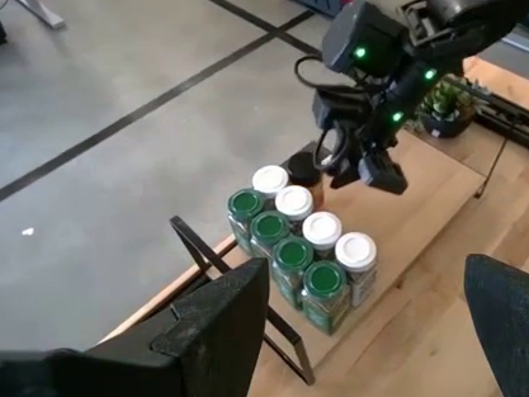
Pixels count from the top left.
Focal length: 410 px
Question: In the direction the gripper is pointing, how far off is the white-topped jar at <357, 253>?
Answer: 308mm

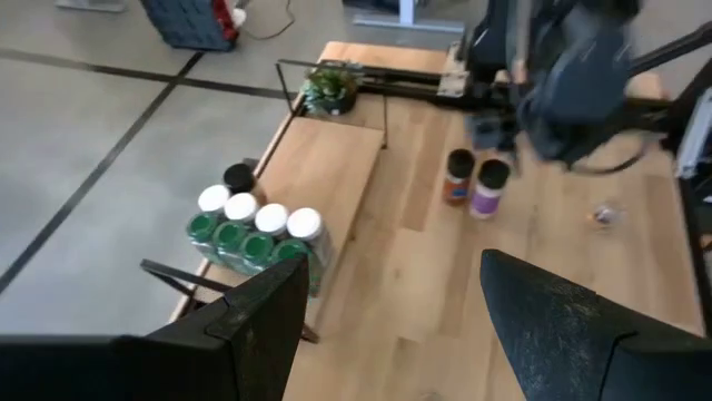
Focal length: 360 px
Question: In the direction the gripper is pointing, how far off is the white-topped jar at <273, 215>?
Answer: 358mm

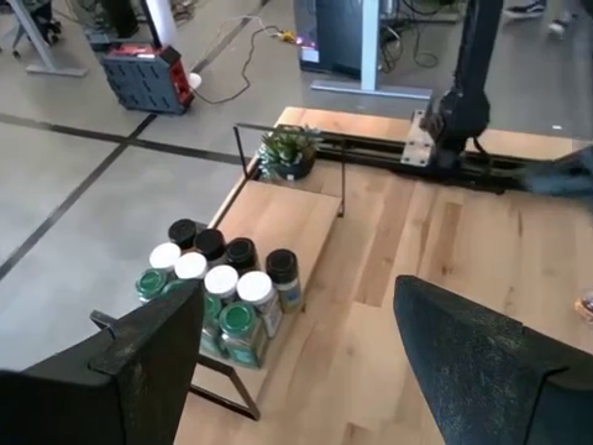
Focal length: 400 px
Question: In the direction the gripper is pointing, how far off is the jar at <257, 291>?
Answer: 355mm

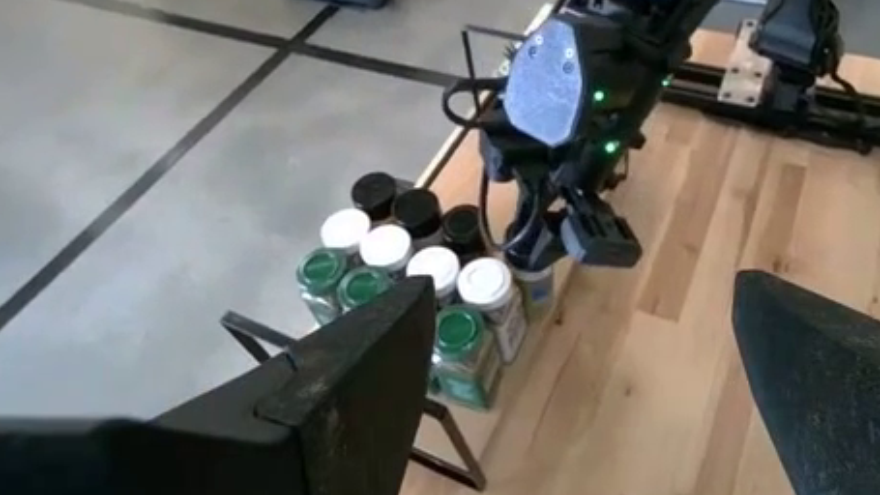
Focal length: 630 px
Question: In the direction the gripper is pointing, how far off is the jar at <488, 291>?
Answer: 355mm

